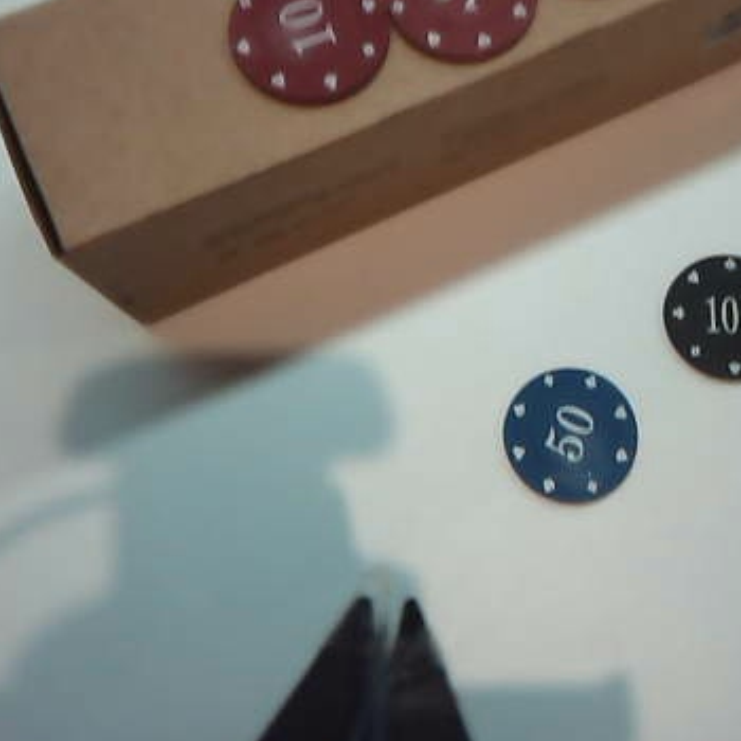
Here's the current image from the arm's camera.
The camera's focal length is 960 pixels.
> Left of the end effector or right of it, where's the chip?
Right
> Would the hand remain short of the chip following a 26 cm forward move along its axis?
No
